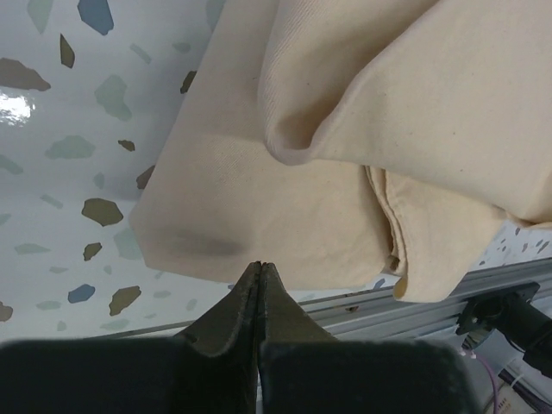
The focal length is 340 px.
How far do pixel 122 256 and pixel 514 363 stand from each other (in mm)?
901

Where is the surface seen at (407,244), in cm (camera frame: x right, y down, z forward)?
(7.7, 2.1, 20.4)

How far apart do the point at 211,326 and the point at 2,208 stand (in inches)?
5.78

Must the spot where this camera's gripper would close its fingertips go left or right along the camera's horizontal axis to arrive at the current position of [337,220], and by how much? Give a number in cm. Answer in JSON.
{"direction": "right", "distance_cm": 4.0}

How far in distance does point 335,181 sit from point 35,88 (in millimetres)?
146

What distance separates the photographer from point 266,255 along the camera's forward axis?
0.18 m

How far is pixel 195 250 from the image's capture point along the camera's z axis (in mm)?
169

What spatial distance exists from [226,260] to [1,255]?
0.12 m

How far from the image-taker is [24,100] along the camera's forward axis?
0.14 m

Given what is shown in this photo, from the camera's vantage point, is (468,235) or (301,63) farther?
(468,235)

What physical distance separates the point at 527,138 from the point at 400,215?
87 millimetres

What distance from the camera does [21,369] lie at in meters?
0.03

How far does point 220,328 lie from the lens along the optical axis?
0.257 ft

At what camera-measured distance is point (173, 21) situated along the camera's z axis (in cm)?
15.6

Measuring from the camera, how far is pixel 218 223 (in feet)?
0.54

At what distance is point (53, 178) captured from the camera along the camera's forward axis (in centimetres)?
16.5

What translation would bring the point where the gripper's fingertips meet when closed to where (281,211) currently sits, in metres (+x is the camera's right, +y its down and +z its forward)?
(0.008, -0.023, 0.025)

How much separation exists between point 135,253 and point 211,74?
12.0 centimetres

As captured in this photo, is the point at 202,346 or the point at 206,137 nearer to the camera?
the point at 202,346

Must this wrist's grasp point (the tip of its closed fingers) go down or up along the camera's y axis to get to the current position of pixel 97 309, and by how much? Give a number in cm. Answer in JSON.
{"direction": "down", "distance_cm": 3.9}

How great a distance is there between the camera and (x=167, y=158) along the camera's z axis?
15.2 centimetres

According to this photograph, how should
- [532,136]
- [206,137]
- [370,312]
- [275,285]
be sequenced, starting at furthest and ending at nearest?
1. [370,312]
2. [532,136]
3. [206,137]
4. [275,285]

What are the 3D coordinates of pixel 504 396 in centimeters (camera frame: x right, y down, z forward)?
(50.4, 42.0, 75.0)

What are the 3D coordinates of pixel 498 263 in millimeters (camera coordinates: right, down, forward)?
(309, 77, 475)

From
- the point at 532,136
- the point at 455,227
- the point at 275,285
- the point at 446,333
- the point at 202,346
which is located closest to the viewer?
the point at 202,346

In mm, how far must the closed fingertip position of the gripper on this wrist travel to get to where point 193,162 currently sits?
56

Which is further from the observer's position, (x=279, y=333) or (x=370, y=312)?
(x=370, y=312)
